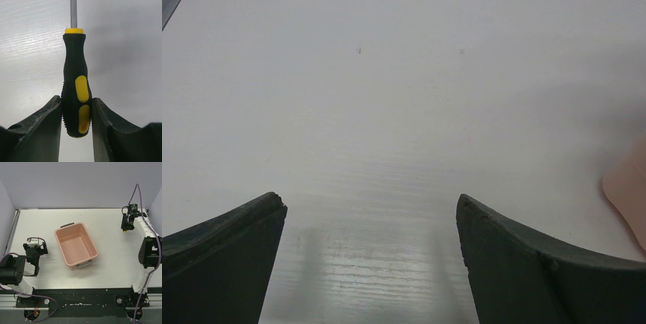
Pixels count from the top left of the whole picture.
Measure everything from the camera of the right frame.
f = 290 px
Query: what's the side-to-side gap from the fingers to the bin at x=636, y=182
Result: 16.0 centimetres right
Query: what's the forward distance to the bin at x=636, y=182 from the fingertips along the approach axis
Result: 2.1 centimetres
